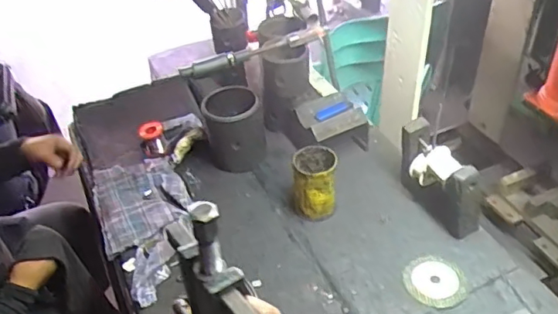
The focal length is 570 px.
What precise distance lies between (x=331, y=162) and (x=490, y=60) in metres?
0.75

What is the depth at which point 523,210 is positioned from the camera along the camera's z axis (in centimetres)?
118.4

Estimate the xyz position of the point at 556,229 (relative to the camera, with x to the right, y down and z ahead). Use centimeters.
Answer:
(54.9, 14.3, 113.4)

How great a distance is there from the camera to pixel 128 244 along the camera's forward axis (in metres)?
1.00

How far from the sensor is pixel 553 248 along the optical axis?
1114 mm

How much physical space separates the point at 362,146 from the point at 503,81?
0.57m

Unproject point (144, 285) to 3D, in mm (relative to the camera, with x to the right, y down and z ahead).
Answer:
(-215, 205, 911)

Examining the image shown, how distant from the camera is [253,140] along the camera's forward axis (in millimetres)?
1059

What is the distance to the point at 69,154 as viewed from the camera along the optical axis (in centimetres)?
105.1

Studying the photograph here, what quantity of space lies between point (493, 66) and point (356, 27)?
386 millimetres

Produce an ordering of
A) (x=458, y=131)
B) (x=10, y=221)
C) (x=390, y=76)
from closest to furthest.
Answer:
(x=10, y=221)
(x=390, y=76)
(x=458, y=131)

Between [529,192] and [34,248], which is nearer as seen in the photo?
[34,248]

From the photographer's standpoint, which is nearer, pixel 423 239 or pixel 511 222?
pixel 423 239

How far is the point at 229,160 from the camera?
1.12 m

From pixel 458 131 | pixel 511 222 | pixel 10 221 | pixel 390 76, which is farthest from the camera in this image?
pixel 458 131

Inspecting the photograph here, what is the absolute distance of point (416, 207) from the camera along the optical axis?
1032mm

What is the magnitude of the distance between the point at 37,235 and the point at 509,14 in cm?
115.6

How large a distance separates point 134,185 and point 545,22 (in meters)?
0.84

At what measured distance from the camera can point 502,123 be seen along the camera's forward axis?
5.011 ft

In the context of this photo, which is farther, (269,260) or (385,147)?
(385,147)

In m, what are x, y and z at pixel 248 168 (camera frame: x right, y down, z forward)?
(-0.060, 0.024, 1.122)

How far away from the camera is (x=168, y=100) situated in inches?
52.50

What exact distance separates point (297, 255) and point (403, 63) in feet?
1.81
